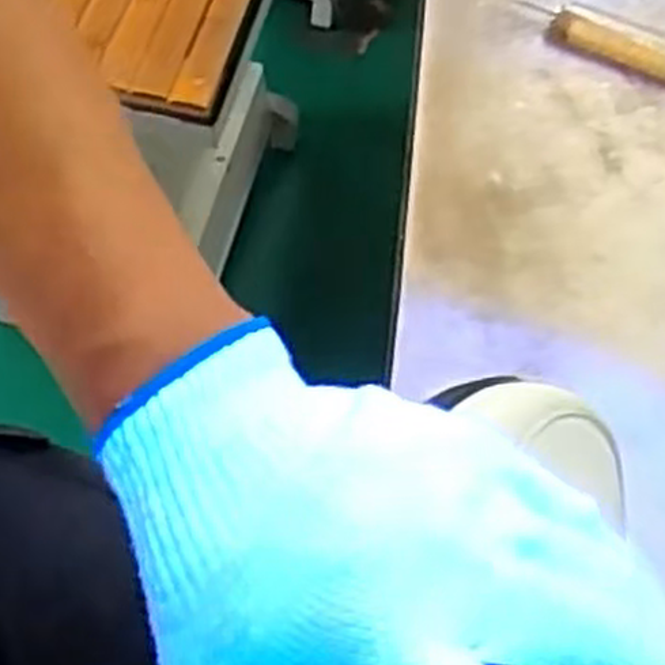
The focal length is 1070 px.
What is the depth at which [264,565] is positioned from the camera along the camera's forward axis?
30.3 centimetres

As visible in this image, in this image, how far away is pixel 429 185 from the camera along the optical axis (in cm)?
51.8

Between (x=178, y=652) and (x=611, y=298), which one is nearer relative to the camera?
(x=178, y=652)

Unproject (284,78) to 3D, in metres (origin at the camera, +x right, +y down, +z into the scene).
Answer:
(-0.071, -0.374, 1.550)

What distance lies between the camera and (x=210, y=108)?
87.0 centimetres

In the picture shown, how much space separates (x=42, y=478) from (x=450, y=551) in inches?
12.83

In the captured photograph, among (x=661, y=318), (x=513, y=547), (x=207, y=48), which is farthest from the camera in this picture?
(x=207, y=48)

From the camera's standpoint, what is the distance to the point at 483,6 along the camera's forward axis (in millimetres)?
574

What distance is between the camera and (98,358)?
0.330m

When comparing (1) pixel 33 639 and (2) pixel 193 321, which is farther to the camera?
(1) pixel 33 639

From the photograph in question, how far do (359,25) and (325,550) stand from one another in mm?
1453

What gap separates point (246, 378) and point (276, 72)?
128.3 centimetres

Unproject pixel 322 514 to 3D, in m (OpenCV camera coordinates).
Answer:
(-0.004, 0.050, 0.308)

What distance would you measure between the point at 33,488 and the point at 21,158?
0.269 metres

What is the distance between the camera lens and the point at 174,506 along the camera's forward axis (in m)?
0.319

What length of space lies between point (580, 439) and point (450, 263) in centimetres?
14.2

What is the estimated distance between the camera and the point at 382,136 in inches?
57.34

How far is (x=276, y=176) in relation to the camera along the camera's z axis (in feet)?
4.972

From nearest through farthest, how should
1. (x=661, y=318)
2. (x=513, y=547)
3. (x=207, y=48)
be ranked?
(x=513, y=547) < (x=661, y=318) < (x=207, y=48)

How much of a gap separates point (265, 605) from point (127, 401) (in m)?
0.073

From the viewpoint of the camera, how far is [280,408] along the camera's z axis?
33.3 centimetres

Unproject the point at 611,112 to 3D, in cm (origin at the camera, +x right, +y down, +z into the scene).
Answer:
(13.7, -11.1, 54.4)
